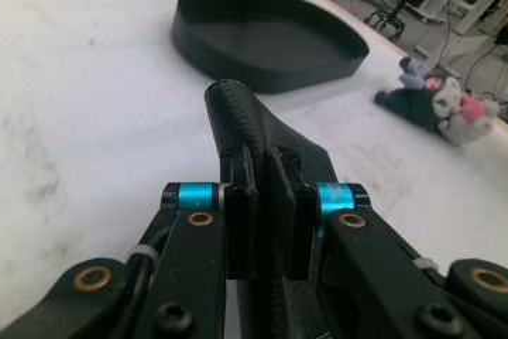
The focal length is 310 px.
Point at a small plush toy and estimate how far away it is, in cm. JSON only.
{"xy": [432, 102], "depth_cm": 35.9}
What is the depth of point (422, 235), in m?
0.253
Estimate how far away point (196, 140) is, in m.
0.235
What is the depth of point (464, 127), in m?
0.360
